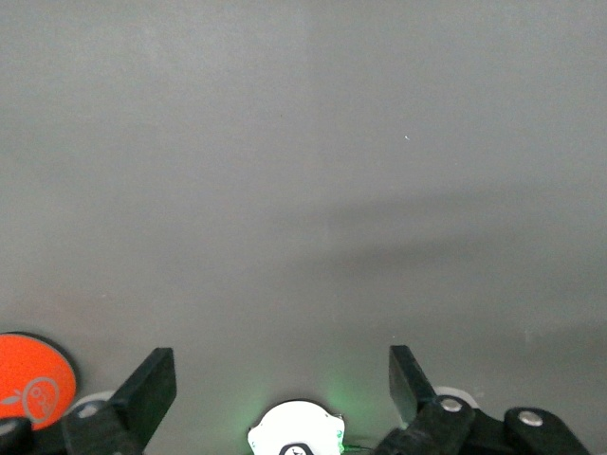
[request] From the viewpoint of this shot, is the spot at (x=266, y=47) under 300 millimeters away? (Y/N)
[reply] N
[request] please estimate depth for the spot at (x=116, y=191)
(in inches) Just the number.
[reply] 22
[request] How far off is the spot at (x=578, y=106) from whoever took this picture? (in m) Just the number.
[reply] 0.56
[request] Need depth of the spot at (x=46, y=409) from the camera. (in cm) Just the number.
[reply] 55
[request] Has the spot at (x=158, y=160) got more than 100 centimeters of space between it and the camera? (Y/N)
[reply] N
